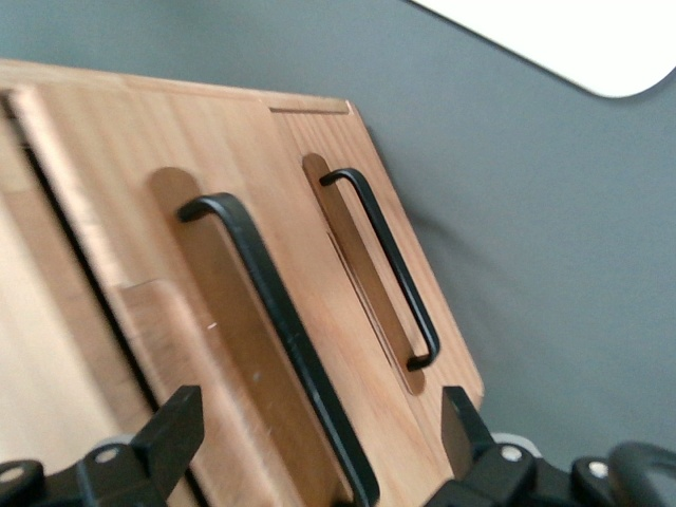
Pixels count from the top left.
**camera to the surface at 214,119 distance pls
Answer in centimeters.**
24.0 centimeters

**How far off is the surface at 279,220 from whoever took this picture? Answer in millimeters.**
256 millimeters

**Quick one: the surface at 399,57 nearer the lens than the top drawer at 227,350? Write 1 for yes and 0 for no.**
0

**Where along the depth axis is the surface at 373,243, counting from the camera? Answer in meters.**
0.339 meters

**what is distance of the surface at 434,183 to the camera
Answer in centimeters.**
40.2 centimeters

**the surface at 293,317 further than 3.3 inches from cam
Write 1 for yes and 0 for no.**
1

